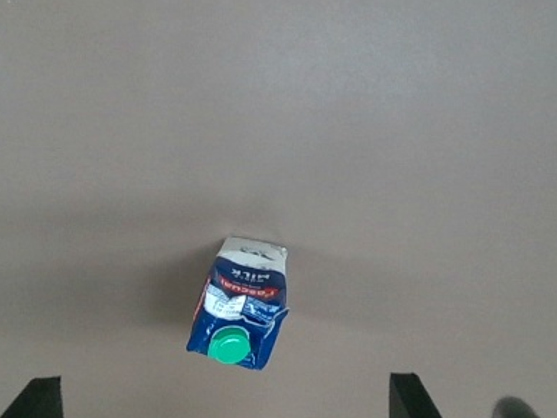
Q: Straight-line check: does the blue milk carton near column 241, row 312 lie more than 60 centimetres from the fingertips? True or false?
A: false
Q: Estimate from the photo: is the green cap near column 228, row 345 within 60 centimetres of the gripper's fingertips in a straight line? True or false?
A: true
